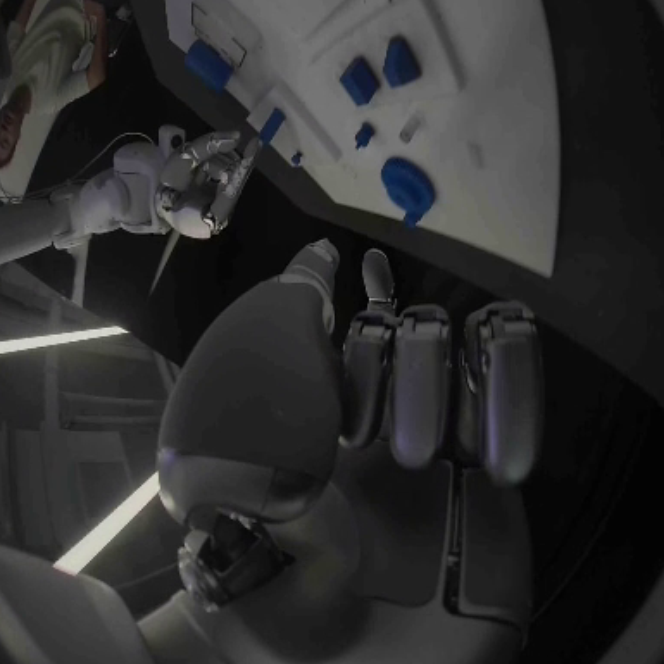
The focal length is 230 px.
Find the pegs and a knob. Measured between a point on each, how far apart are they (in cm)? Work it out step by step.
Pegs: pixel (400, 66), depth ≈ 9.9 cm
Knob: pixel (407, 188), depth ≈ 21.4 cm
Gap across the image ≈ 4.1 cm
Depth gap = 21.4 − 9.9 = 11.5 cm
Total distance = √(gap across the image² + depth gap²) = √(4.1² + 11.5²) = 12.2 cm
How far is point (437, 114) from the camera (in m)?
0.13
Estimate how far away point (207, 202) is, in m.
0.26
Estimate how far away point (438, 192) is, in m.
0.21
